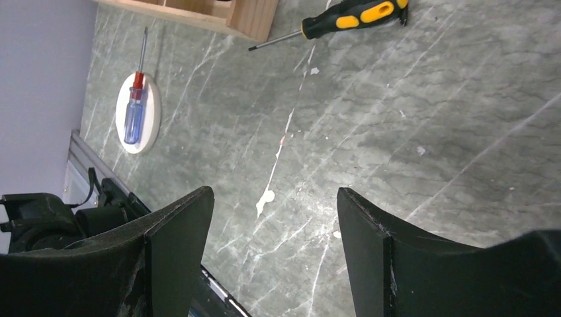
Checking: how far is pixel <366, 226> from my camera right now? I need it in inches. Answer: 4 inches
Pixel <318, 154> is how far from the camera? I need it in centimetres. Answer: 25 centimetres
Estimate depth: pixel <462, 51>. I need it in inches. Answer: 7 inches
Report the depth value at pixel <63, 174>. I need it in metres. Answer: 0.62 metres
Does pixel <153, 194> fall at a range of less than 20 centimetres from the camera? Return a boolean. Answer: False
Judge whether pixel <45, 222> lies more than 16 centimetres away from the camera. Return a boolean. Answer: True
